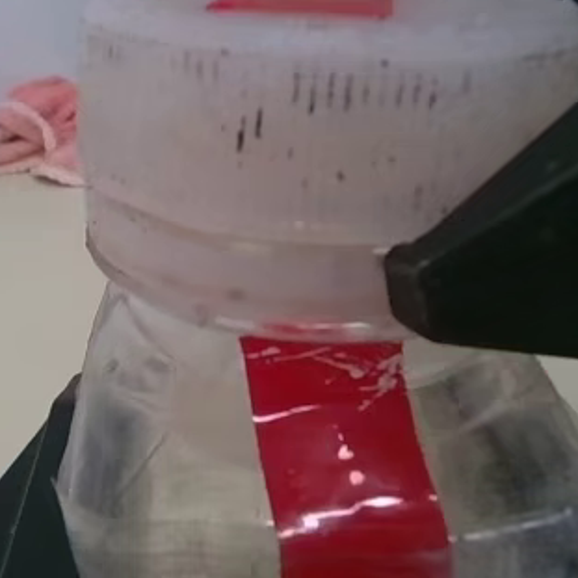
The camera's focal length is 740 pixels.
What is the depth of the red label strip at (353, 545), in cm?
5.8
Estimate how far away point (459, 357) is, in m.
0.063
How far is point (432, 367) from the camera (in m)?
0.062
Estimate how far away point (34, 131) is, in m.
0.649
